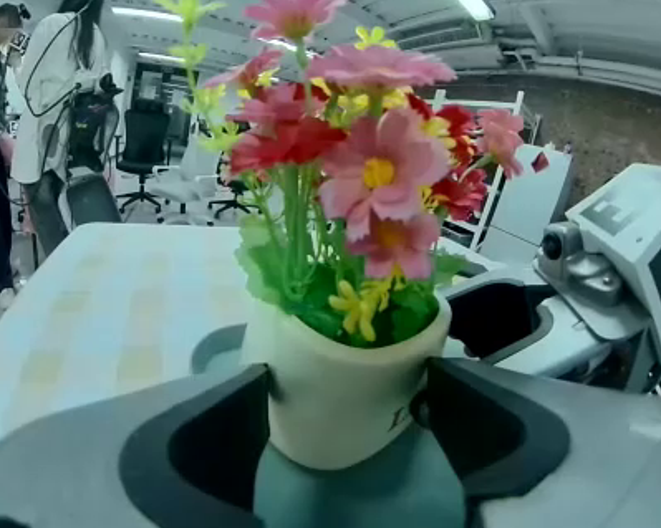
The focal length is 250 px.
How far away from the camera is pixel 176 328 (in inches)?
7.08

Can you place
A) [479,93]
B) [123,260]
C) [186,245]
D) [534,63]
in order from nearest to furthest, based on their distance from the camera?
[123,260]
[186,245]
[534,63]
[479,93]

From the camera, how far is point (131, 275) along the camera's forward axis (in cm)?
21.9

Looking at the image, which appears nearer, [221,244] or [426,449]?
[426,449]

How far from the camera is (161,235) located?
316 millimetres

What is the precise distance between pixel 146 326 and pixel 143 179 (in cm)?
300.5

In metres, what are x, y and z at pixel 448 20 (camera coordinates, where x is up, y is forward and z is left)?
(2.780, 1.922, -1.322)

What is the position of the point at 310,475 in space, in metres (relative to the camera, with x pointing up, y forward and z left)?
(-0.111, 0.110, 0.012)

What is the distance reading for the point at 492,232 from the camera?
217.2 cm

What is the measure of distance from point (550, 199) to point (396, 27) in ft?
9.348

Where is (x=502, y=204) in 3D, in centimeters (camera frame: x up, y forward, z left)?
(55.7, 205.8, -165.8)

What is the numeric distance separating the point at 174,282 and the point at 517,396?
0.910ft

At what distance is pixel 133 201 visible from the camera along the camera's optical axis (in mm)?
2309

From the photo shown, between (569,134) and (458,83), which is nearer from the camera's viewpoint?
(569,134)

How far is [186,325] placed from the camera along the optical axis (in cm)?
18.6

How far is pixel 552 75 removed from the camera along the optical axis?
1657mm

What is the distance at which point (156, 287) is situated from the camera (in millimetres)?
217

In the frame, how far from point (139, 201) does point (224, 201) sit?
1.009 meters

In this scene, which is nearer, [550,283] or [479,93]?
[550,283]

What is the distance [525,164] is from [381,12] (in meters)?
2.627

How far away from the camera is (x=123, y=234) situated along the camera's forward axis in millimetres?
291

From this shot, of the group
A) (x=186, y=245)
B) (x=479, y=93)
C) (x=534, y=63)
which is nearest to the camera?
(x=186, y=245)

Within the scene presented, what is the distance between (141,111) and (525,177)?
157.47 inches
